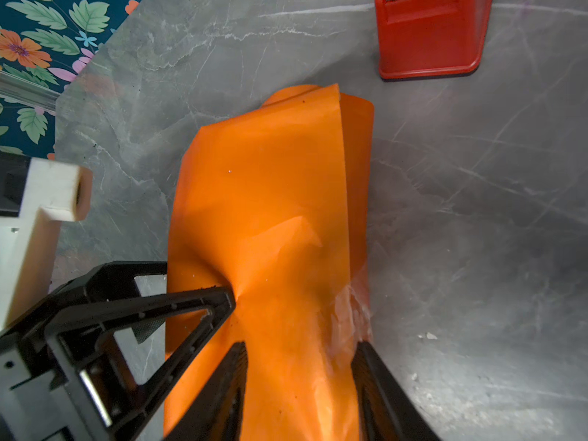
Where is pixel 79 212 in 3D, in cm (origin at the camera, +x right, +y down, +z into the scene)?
(-12.8, -0.5, 15.0)

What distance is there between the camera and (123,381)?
12.2cm

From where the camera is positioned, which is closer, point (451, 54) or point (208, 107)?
point (451, 54)

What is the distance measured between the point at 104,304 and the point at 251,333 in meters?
0.075

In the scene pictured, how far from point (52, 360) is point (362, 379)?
0.136 metres

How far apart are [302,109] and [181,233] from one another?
0.116 meters

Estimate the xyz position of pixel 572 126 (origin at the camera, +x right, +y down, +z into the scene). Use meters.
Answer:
(0.152, -0.048, 0.129)

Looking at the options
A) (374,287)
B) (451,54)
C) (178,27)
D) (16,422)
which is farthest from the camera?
(178,27)

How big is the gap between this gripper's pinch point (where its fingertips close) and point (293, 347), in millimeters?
43

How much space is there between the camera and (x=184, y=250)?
6.95 inches

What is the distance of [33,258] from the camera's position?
0.136 metres

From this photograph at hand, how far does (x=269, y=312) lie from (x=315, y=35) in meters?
0.220

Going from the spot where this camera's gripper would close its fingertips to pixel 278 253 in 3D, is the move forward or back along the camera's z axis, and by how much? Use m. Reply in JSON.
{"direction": "forward", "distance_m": 0.041}

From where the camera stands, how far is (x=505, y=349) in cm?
14.0

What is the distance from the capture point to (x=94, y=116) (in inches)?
17.57

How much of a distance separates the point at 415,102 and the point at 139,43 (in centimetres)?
42.6

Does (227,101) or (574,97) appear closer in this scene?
(574,97)

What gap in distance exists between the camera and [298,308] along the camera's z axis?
0.136 metres

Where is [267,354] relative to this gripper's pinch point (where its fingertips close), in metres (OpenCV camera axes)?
(-0.016, 0.024, 0.047)

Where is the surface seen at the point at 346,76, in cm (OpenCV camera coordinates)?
(4.3, -11.1, 19.9)

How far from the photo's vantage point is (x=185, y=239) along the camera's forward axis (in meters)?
0.175

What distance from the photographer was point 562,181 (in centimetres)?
13.1

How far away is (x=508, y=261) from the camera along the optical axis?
0.463 feet

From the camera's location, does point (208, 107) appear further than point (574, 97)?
Yes

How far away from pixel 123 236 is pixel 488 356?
433 millimetres

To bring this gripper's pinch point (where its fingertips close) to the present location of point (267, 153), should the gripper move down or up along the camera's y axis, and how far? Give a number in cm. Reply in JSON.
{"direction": "up", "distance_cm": 8.3}

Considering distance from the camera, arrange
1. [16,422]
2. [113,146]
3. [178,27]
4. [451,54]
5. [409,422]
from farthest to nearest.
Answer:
[113,146]
[178,27]
[451,54]
[16,422]
[409,422]
